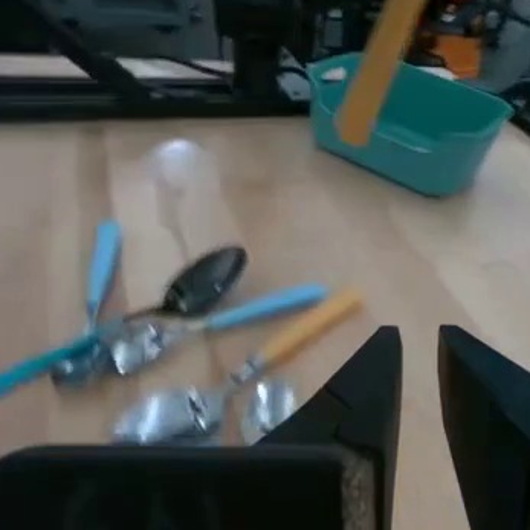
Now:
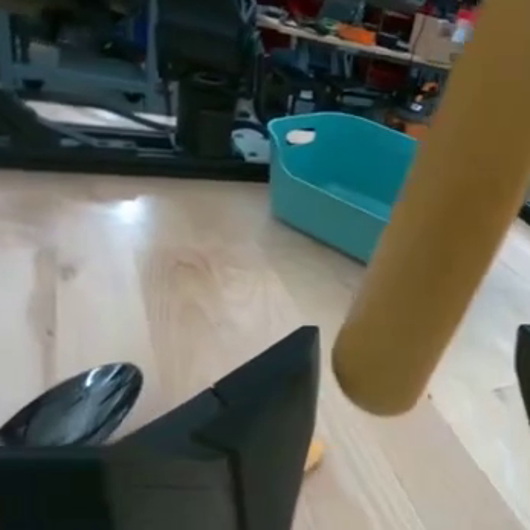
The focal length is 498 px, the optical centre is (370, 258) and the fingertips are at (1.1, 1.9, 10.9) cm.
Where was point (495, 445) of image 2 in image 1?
[478, 296]
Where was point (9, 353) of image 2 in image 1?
[160, 244]
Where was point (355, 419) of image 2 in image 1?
[379, 277]
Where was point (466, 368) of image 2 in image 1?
[464, 249]
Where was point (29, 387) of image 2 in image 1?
[177, 262]
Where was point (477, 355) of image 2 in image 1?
[474, 241]
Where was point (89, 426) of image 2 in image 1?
[222, 277]
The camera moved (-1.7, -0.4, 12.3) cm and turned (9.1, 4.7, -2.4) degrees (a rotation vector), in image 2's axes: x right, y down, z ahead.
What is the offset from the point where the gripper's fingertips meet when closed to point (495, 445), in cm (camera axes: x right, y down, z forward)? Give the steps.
Match in image 1: (478, 296)
Lens distortion: small
Without the rotation = (478, 296) rotated by (-9.1, -4.7, 2.4) degrees = (435, 380)
Disparity in y = 380 - 445 = -65 px
Pixels from centre = 380 - 258 = 122 px
Depth = (focal length * move down - pixels from centre * move ahead) / disparity = (498 * (-0.4) - 122 * 12.3) / (-65) = (-199.2 - 1500.6) / (-65) = -1699.8 / (-65) = 26.2 cm
Right of the camera = (x - centre x) * depth / focal length = (495 - 370) * 26.2 / 498 = 6.6 cm
Down from the camera = (y - centre y) * depth / focal length = (445 - 258) * 26.2 / 498 = 9.8 cm
From the fingertips = (right, down, depth) - fingertips = (6.6, 9.8, 26.2) - (1.1, 1.9, 10.9) = (5.5, 7.9, 15.3) cm
Is that point where the fingertips would close? no
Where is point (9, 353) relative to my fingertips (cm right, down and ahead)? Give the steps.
Match in image 1: (160, 244)
Lens distortion: small
Without the rotation = (160, 244) rotated by (-9.1, -4.7, 2.4) degrees = (107, 314)
Disparity in x = 107 - 9 = 98 px
Pixels from centre = 107 - 370 = -263 px
Depth = (focal length * move right - pixels from centre * move ahead) / disparity = (498 * (-1.7) - (-263) * 12.3) / 98 = (-846.6 - (-3234.9)) / 98 = 2388.3 / 98 = 24.4 cm
Right of the camera: about -17.9 cm
Down from the camera: about 4.7 cm
From the fingertips = (right, down, depth) - fingertips = (-17.9, 4.7, 24.4) - (1.1, 1.9, 10.9) = (-19.0, 2.8, 13.5) cm
Is that point where the fingertips would close? no
